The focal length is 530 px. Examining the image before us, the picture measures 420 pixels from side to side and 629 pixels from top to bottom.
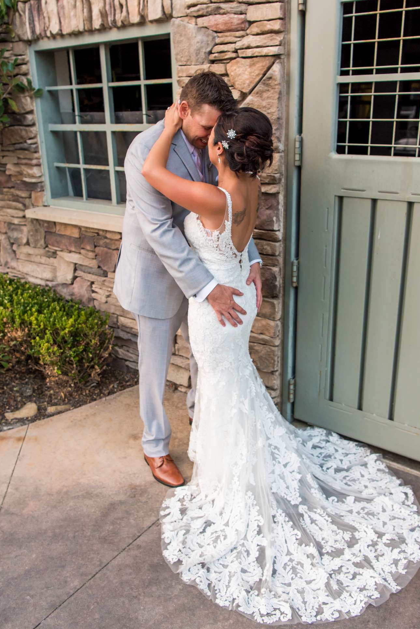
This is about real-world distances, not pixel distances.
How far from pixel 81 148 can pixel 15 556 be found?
2833 millimetres

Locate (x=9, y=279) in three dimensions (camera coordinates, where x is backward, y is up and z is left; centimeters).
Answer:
(-458, 31, 173)

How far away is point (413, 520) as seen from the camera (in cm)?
264

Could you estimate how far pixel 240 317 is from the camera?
8.42 ft

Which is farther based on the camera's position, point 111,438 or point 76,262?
point 76,262

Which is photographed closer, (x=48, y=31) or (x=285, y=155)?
(x=285, y=155)

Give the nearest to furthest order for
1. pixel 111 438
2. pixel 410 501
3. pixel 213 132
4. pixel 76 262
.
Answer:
pixel 213 132 → pixel 410 501 → pixel 111 438 → pixel 76 262

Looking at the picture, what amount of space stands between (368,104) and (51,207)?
262cm

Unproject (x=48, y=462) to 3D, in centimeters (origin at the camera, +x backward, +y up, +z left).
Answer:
(-318, -87, 95)

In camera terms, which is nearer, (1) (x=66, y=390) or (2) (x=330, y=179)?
(2) (x=330, y=179)

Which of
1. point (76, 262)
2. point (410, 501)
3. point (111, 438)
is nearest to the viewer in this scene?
point (410, 501)

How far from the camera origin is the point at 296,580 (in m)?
2.31

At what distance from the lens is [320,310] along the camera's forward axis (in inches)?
122

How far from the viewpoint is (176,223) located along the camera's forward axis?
267 cm

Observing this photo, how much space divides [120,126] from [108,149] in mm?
225

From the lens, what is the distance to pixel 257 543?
7.98 ft

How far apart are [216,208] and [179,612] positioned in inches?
66.1

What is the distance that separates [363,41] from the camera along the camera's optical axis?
8.34ft

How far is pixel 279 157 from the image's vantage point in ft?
9.30

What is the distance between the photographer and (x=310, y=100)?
273cm

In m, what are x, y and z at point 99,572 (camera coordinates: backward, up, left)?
(-2.43, -1.15, 0.49)

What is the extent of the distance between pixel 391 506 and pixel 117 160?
287 centimetres

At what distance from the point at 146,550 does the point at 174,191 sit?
1668mm
